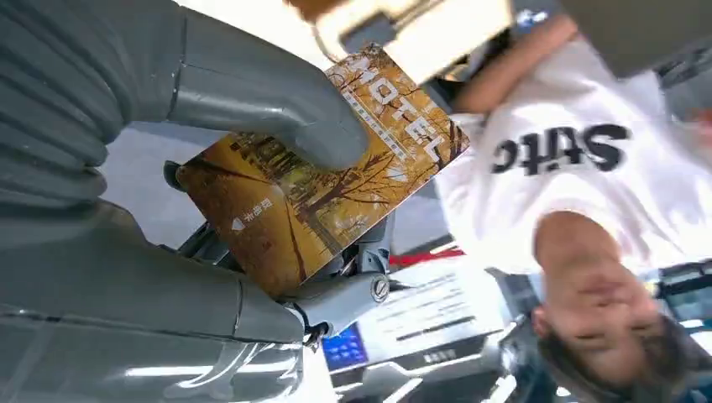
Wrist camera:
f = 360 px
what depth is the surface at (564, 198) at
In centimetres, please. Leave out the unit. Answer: 61.3
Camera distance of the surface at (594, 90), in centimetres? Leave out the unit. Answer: 63.0
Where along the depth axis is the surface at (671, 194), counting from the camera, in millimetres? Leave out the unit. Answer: 573
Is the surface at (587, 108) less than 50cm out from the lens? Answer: no
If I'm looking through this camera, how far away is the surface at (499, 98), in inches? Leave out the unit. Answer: 28.6
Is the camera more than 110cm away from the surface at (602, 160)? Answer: no
